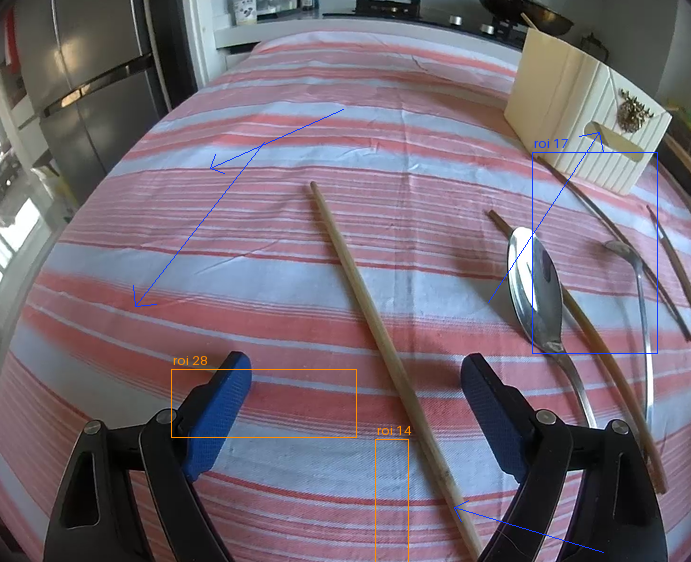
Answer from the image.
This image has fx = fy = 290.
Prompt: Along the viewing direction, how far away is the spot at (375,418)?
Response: 0.107 m

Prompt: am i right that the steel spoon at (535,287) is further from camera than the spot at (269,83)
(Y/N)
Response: N

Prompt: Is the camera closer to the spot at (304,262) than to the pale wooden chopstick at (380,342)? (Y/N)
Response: N

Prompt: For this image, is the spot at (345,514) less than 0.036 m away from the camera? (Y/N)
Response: N

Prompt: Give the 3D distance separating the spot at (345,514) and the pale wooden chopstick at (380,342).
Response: 0.074 m

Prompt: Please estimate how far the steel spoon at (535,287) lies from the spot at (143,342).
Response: 0.200 m

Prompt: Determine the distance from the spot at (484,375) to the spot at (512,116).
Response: 0.305 m

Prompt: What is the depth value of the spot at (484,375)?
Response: 0.091 m

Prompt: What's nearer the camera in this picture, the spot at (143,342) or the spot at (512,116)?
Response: the spot at (143,342)

